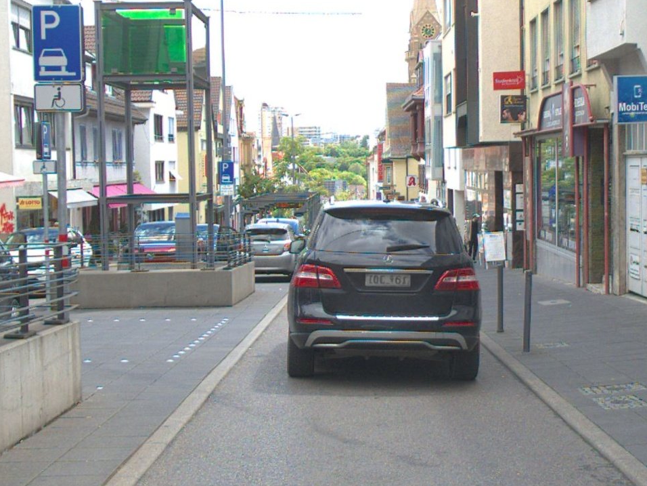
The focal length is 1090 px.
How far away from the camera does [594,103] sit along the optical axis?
69.8 ft

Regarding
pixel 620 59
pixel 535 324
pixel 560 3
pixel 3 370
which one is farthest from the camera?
pixel 560 3

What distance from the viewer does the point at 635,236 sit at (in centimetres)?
1894

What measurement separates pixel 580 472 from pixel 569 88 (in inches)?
635

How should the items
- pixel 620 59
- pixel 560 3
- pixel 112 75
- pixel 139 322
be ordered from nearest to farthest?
pixel 139 322, pixel 620 59, pixel 112 75, pixel 560 3

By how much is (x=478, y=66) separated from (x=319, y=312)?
24282 millimetres

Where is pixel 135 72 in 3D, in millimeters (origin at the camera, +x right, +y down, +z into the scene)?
(-3563, -3078, 20870)

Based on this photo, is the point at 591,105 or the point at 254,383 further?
the point at 591,105

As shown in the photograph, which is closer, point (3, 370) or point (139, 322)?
point (3, 370)

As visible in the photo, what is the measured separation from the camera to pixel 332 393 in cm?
994

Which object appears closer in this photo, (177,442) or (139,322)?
(177,442)

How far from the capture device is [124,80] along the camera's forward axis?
2080 centimetres

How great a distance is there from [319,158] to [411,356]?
60.8 m

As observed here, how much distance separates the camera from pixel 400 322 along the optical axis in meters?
9.88

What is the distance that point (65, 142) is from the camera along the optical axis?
157 feet

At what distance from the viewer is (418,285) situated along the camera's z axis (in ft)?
33.4

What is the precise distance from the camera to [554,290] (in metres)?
22.2

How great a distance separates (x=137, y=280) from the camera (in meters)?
19.9

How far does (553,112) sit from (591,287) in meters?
4.23

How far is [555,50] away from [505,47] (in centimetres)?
751

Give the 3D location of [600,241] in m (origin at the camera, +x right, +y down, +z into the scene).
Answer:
(5.56, -0.02, 21.68)

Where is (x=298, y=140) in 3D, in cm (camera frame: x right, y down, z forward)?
(-157, -622, 6975)

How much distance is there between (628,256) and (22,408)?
1387 cm
